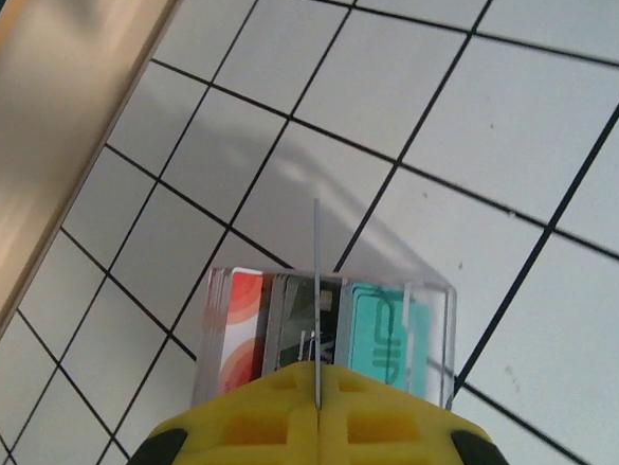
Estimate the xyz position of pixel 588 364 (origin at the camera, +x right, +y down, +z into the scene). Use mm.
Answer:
(142, 67, 211)

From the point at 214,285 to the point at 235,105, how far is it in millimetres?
193

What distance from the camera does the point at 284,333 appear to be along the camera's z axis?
21.8 centimetres

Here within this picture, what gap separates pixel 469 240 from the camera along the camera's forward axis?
0.250m

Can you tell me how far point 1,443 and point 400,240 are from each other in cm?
43.3

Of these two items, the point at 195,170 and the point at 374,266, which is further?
the point at 195,170

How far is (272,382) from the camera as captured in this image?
0.263 feet

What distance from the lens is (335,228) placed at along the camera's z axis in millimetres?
292

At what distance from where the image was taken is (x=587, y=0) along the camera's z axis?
250 millimetres

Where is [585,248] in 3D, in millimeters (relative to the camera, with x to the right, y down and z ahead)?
(148, 8, 222)

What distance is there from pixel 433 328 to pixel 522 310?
0.049m

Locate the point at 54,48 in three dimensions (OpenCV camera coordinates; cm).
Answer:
(-24.3, -17.5, 39.4)

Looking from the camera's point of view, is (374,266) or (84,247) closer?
(374,266)

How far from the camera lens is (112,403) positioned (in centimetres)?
35.0

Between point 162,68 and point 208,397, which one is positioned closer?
point 208,397

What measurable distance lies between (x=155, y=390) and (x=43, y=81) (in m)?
0.310

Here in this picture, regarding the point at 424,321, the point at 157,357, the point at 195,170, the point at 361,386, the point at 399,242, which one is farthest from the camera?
the point at 195,170

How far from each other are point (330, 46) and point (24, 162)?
0.325 meters

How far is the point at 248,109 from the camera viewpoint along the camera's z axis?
35.3 cm

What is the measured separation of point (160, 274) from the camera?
357 mm

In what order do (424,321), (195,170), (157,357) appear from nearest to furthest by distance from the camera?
(424,321)
(157,357)
(195,170)

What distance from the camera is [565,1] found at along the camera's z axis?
0.837 ft

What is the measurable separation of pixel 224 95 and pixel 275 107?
58mm
